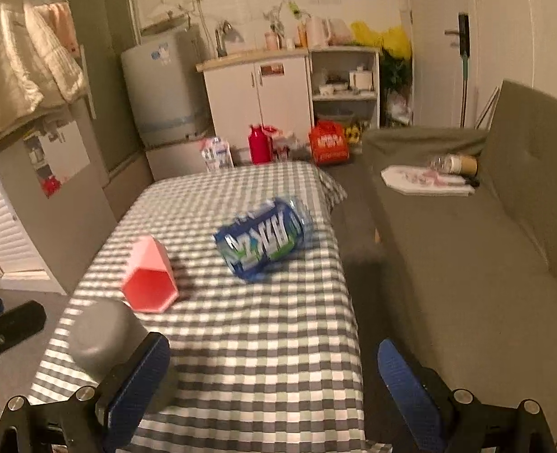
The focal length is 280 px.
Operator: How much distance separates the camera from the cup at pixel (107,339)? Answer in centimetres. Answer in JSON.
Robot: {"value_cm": 16.2}
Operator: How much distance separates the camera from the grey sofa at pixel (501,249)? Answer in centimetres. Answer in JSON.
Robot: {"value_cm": 60.2}
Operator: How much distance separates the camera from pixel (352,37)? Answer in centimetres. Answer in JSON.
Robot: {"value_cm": 166.0}
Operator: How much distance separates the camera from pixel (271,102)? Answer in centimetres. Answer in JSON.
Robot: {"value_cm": 181.2}
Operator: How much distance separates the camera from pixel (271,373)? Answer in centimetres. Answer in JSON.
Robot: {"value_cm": 23.2}
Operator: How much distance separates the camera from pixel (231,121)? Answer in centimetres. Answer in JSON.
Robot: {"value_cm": 190.6}
